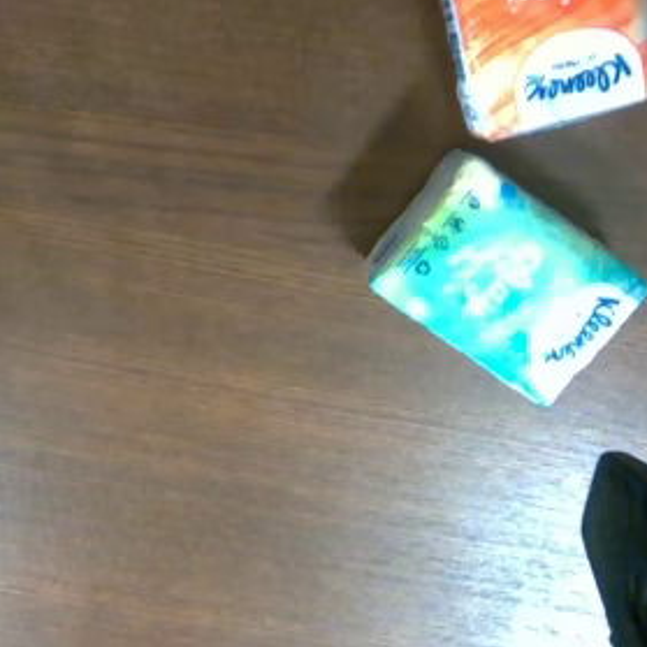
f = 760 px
How long is the teal packet at pixel (485, 267)? In centimeters, please. Just the number.
7.6
Check whether the width of the teal packet at pixel (485, 267) is under 3 centimetres.
no
